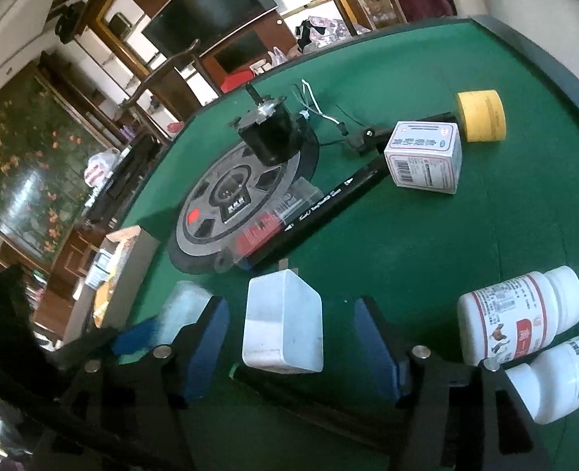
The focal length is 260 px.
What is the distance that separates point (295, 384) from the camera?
132mm

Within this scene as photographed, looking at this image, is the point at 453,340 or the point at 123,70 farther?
the point at 123,70

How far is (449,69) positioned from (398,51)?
0.416 ft

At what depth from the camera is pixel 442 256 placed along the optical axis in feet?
0.418

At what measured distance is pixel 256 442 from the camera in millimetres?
118

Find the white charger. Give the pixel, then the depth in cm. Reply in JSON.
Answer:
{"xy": [283, 322], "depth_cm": 11.1}

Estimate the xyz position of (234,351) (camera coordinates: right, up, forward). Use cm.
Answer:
(-4.0, -8.3, 16.7)

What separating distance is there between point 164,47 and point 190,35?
32.4cm

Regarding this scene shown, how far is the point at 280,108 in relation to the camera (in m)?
0.234

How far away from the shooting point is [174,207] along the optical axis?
0.367m

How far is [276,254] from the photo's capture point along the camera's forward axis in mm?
197

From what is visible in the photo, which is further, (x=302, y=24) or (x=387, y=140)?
(x=302, y=24)

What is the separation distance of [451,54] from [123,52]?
300.3cm

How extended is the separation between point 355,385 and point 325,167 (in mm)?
178

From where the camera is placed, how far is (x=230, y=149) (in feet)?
1.215

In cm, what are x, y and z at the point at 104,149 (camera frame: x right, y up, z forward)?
(-228.1, 106.2, 242.2)

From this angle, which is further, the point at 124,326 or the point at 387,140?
the point at 124,326

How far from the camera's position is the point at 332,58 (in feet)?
1.319
